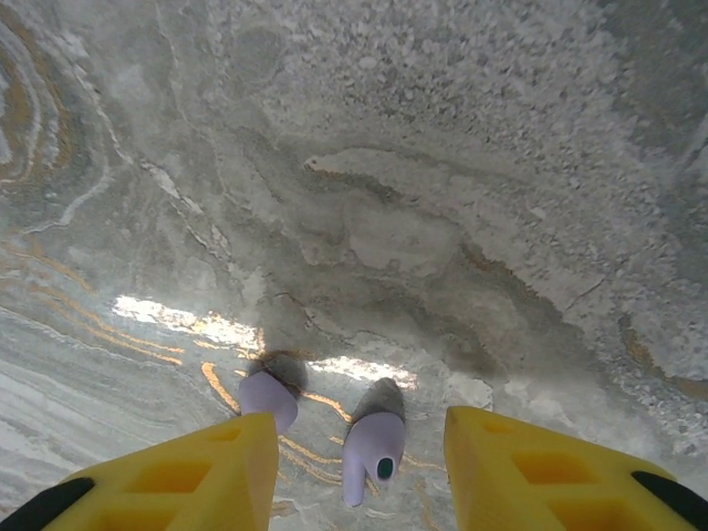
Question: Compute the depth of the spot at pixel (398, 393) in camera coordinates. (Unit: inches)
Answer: 4.4 inches

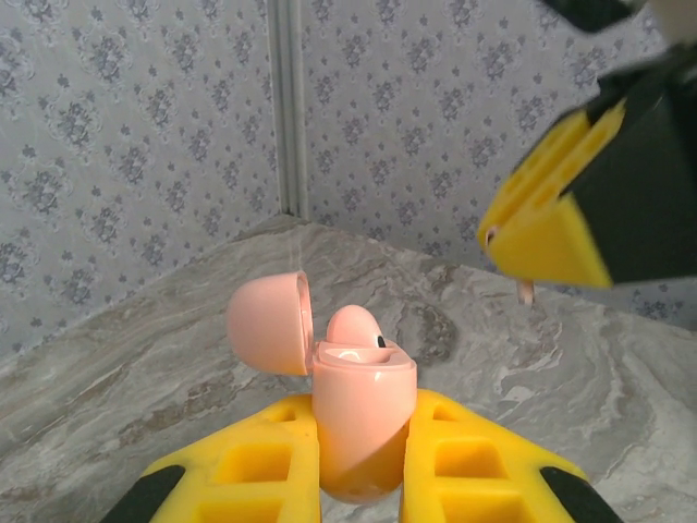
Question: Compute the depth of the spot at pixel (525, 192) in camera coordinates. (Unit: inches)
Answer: 6.8 inches

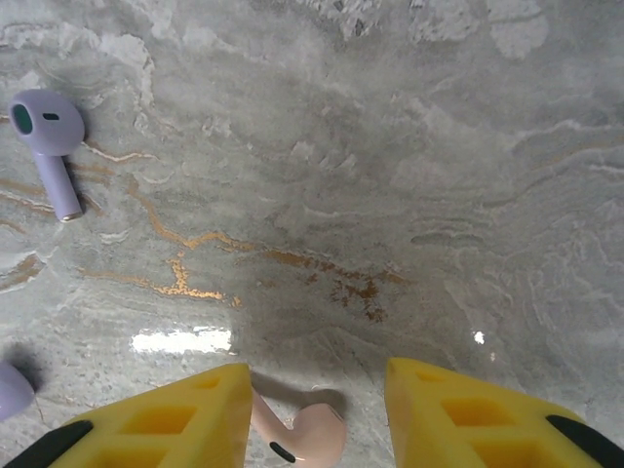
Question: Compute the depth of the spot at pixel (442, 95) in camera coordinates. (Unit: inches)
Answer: 3.5 inches

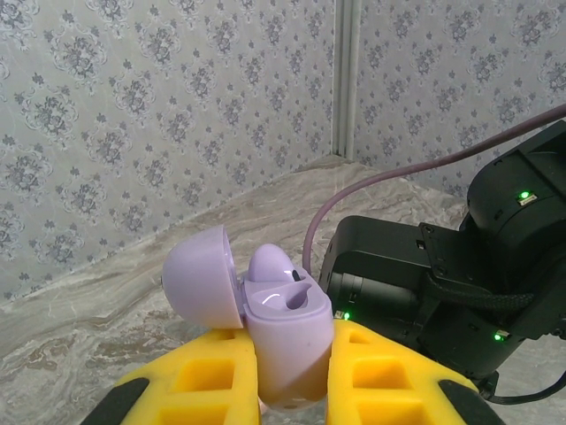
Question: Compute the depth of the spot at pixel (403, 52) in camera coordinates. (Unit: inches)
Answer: 28.1 inches

